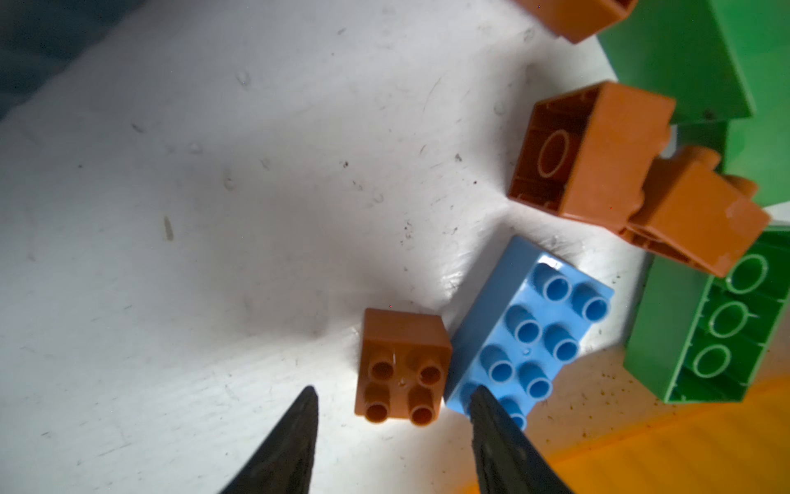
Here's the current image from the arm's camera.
What's the move from fingertips to the brown square brick at (x=401, y=363), per gripper axis in mm? Number only. Use signs: + is right and down and forward. Answer: [4, -9, 7]
What's the move from fingertips to the blue oblong brick at (x=530, y=325), per gripper axis in mm? Number only. Positive means right and down and forward. Answer: [48, -21, 11]
